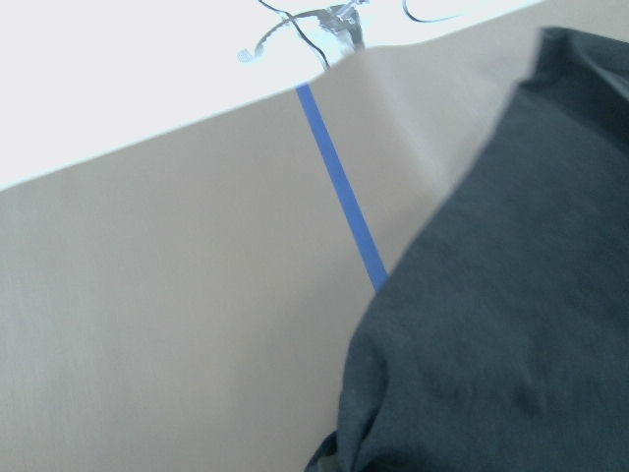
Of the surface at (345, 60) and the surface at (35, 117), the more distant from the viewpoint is the surface at (35, 117).
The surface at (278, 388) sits 24.1 cm from the camera.
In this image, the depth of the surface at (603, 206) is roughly 25.3 cm.
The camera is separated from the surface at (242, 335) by 25.9 cm.
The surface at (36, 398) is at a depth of 26.3 cm.
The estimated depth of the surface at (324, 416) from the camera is 23.0 cm.
